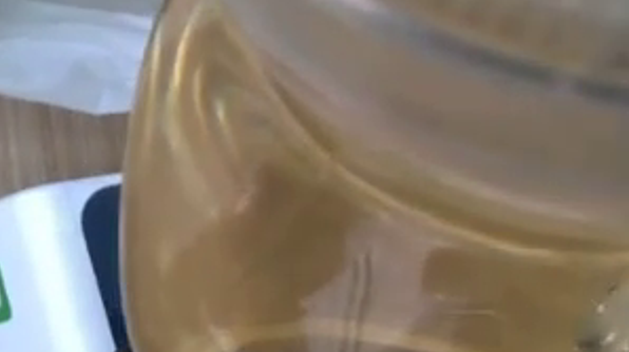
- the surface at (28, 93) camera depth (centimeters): 21.4
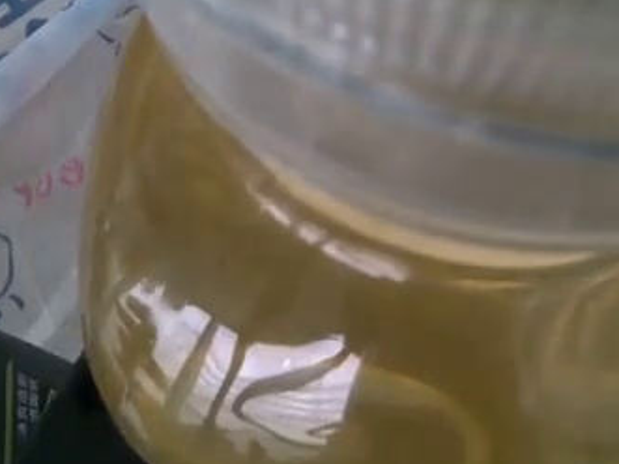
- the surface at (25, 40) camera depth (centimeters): 23.0
